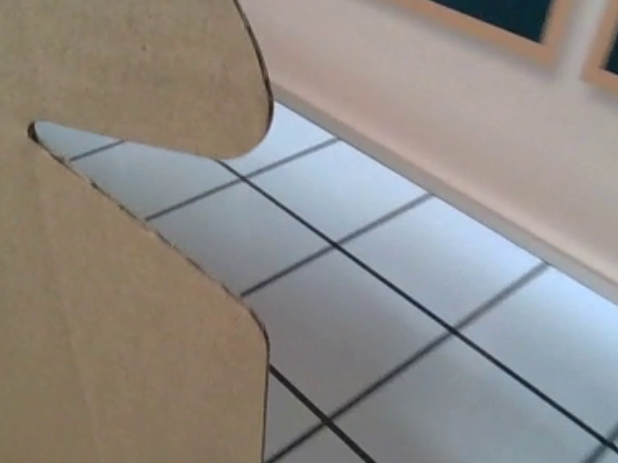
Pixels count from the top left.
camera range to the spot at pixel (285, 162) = 509 millimetres
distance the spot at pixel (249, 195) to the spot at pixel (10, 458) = 300 millimetres
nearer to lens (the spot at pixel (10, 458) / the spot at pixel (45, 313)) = the spot at pixel (45, 313)
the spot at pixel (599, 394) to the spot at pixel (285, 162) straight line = 278 millimetres
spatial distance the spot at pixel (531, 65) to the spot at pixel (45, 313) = 381 millimetres
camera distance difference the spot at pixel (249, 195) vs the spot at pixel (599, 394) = 130 millimetres
